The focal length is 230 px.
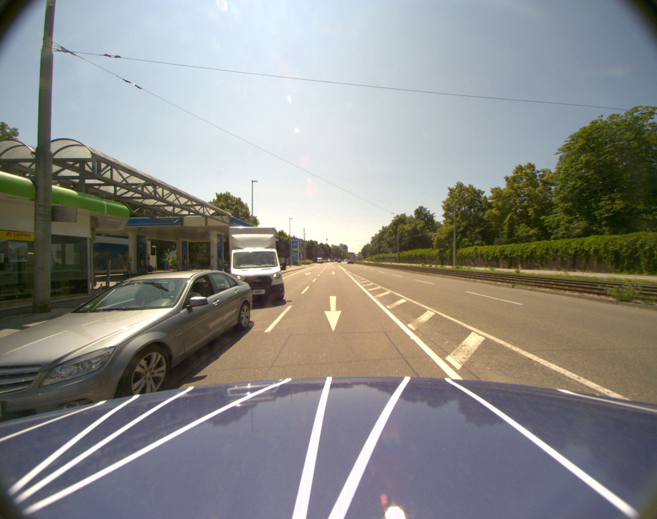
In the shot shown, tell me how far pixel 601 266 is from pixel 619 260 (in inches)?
53.2

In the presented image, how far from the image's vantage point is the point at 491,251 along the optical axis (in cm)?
3021

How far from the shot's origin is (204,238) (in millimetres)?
32291

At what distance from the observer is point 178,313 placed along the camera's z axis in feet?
10.8

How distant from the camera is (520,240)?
96.3 ft

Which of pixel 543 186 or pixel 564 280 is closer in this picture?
pixel 564 280

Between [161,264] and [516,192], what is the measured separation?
6093 centimetres

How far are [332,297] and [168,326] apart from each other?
7.37 meters

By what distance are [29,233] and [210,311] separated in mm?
8550

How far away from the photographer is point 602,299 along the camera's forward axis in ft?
29.6

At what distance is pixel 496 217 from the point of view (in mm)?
35972

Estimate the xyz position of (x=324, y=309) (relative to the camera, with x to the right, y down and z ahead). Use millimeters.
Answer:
(-187, 1599, 7867)

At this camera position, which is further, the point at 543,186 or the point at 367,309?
the point at 543,186

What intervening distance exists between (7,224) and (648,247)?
3212cm

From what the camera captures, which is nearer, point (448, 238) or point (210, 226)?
point (210, 226)

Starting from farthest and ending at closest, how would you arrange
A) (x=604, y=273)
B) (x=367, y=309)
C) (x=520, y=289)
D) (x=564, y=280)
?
1. (x=604, y=273)
2. (x=564, y=280)
3. (x=520, y=289)
4. (x=367, y=309)

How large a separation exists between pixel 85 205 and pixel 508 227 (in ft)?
127

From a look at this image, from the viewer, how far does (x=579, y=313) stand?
6.77m

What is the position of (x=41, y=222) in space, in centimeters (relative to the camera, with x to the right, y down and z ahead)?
(-847, -115, 678)

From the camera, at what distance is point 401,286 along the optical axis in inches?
521

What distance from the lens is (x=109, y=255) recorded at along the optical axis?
92.1 feet

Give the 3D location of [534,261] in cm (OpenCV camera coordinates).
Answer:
(2155, -9, 2427)

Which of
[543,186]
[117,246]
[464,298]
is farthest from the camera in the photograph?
[543,186]
